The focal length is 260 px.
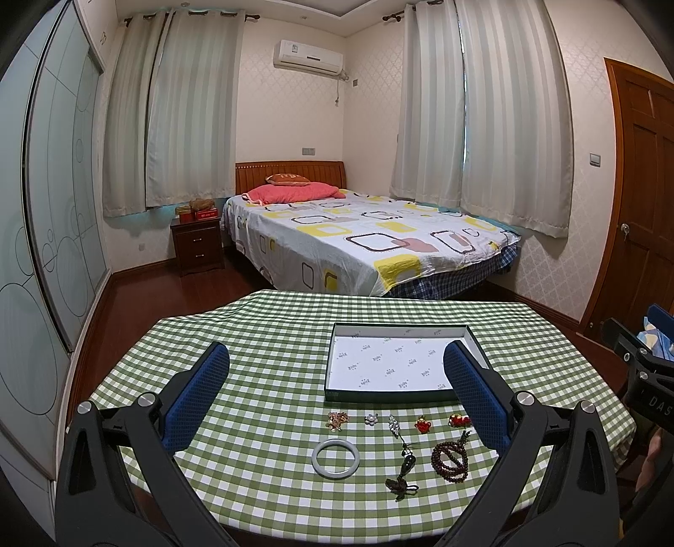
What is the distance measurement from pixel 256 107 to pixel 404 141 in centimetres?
158.2

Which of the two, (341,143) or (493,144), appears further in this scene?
(341,143)

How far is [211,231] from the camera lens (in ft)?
6.850

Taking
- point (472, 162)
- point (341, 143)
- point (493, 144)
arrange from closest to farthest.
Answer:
point (493, 144)
point (472, 162)
point (341, 143)

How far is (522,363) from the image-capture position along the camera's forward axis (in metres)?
0.468

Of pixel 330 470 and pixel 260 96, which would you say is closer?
pixel 330 470

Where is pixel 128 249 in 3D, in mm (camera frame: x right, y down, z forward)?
(-2053, -219, 1933)

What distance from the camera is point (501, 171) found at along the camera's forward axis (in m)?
1.506

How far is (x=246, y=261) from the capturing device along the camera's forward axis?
2.414 metres

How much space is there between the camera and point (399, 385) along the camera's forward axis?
451 mm

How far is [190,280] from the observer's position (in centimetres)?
198.2

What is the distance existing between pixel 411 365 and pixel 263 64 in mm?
3084

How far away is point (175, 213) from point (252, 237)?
1076mm

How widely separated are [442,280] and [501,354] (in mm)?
587

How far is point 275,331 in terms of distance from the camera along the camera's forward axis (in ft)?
1.994

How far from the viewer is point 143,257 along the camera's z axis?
2.058 m

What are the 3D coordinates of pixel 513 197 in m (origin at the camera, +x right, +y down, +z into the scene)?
(1.235, -0.519, 1.470)

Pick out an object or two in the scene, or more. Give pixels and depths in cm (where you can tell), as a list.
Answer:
- checked tablecloth (261,337): 58.4 cm
- white bangle (336,458)
- shallow box (400,362): 51.2 cm
